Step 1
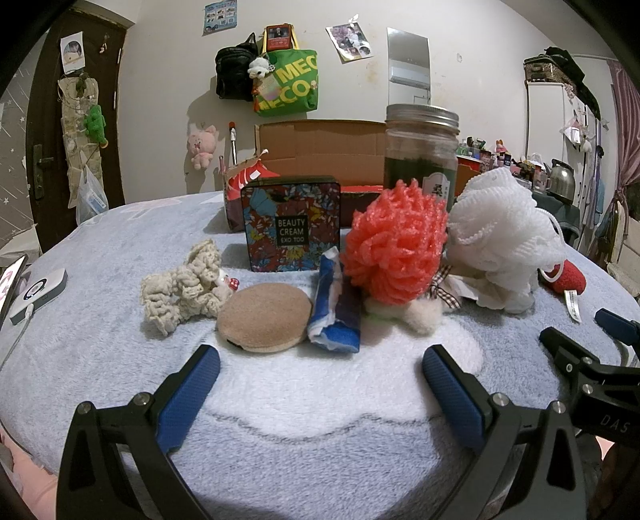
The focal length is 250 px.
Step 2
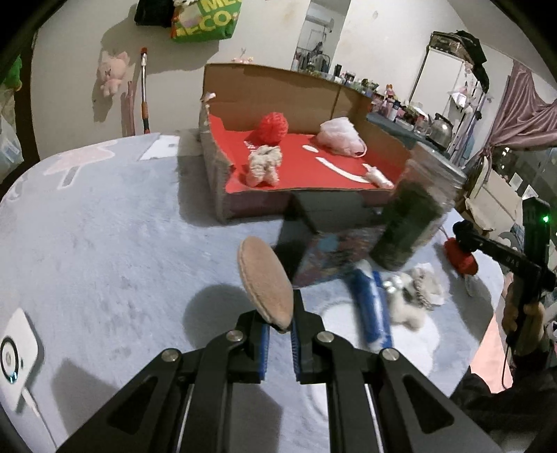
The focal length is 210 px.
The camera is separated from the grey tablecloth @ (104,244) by 13.9 centimetres.
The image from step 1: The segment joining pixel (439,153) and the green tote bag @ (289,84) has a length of 109.1 centimetres.
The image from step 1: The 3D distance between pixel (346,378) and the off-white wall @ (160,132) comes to 156.7 centimetres.
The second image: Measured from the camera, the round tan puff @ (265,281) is 9.6 centimetres away.
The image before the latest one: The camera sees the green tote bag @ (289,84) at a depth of 85.1 centimetres.
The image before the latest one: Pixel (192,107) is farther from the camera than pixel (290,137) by 57.3 centimetres.
